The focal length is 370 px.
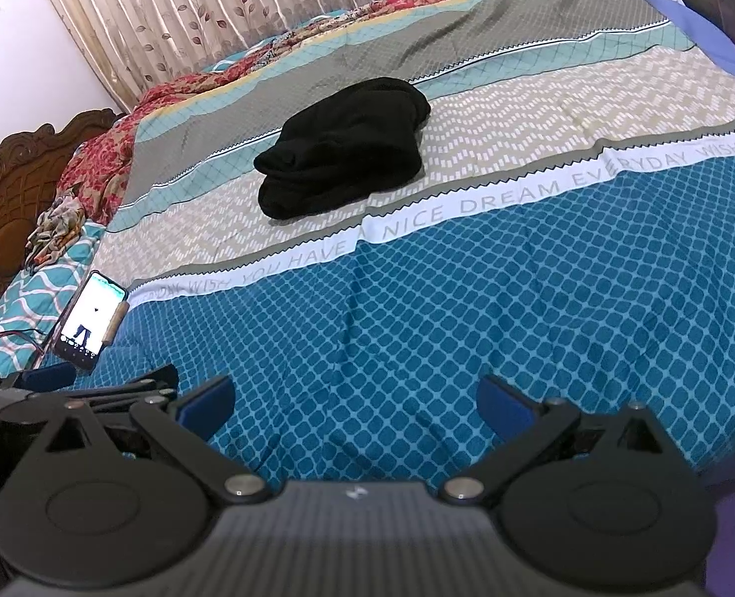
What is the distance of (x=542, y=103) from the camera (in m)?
0.333

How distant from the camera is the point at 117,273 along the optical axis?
1.416 ft

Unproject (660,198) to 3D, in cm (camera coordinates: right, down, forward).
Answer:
(21.6, -7.3, 20.3)

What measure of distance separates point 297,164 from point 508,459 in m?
0.295

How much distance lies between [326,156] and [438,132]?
0.139m

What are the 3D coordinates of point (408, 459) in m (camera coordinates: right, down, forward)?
(0.021, 0.081, 0.175)

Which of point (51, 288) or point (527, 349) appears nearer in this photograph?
point (527, 349)

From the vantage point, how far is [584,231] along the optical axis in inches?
8.41

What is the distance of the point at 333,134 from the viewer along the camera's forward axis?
0.986 ft

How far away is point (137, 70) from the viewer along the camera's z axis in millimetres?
956

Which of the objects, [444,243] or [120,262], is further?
[120,262]

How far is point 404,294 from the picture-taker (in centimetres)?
24.3

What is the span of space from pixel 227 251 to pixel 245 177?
6.01 inches

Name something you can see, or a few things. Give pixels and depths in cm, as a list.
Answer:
- bedspread (462, 289): 22.7 cm

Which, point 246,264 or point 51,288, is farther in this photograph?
point 51,288

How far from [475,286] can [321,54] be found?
21.29 inches

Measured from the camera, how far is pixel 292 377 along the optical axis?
232 mm

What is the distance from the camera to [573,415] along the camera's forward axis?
0.259 feet
